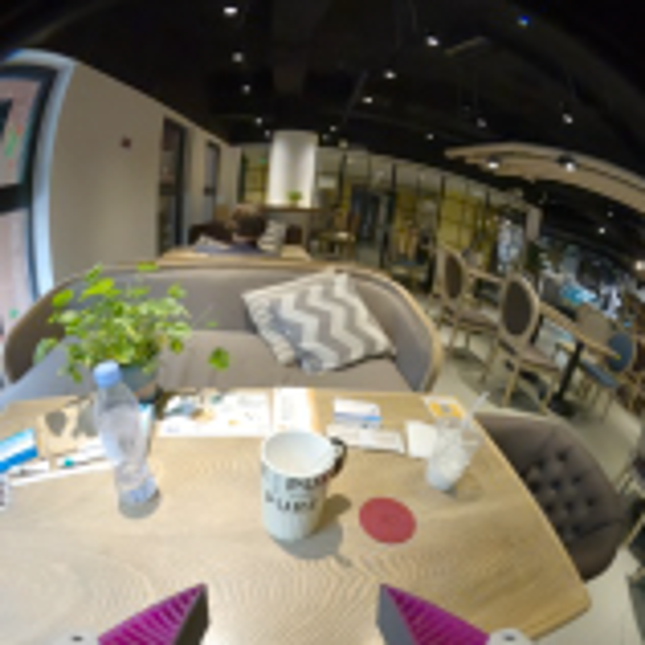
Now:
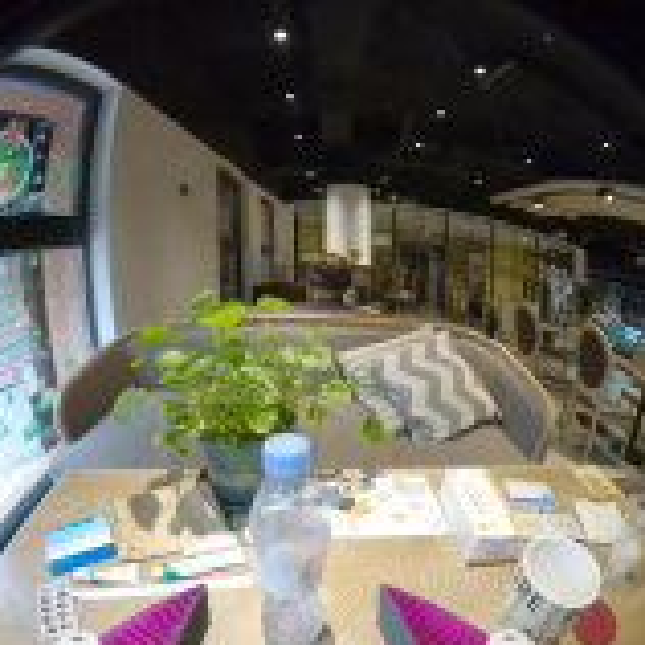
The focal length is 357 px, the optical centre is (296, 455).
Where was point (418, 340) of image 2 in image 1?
[317, 282]
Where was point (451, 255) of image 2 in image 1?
[401, 200]
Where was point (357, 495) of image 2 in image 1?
[206, 407]
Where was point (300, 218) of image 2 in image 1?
[247, 159]
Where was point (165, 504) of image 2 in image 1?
[69, 417]
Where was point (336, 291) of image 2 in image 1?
[251, 237]
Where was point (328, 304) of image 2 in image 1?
[242, 248]
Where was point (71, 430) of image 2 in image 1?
[13, 373]
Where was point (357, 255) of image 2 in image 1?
[297, 197]
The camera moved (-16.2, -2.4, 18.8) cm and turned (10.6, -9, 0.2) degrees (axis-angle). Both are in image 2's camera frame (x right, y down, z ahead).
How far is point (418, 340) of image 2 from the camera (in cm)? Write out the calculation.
Match in image 1: (317, 282)
Lens distortion: too large to triangulate
Depth: about 129.8 cm
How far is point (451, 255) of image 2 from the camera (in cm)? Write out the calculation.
Match in image 1: (401, 200)
Lens distortion: too large to triangulate
Depth: about 508.4 cm
